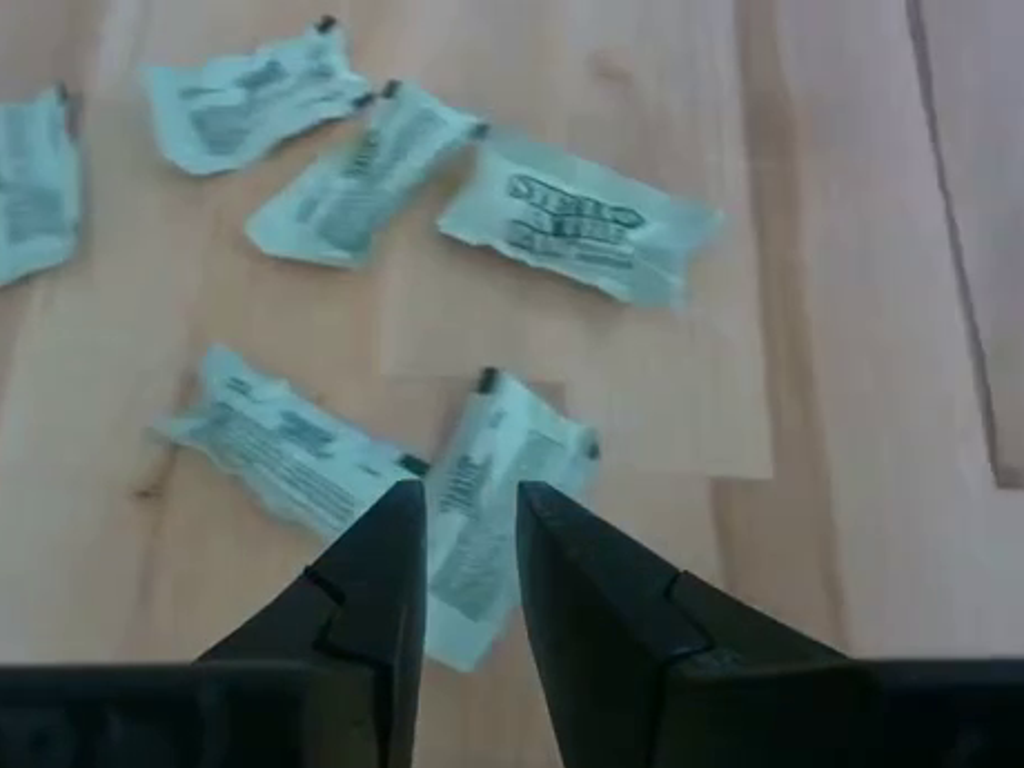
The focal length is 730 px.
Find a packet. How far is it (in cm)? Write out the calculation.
Location: (546, 208)
Opposite edges: (470, 180), (689, 261)
Span in the image = sqrt((689 - 470)^2 + (261 - 180)^2) = 233 px
True span ≈ 5.4 cm
Depth = focal length * true span / span in the image = 730 * 5.4 / 233 = 16.9 cm
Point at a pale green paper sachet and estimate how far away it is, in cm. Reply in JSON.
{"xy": [23, 179], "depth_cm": 18.8}
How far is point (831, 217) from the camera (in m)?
0.170
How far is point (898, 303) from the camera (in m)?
0.162
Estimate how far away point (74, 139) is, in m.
0.197
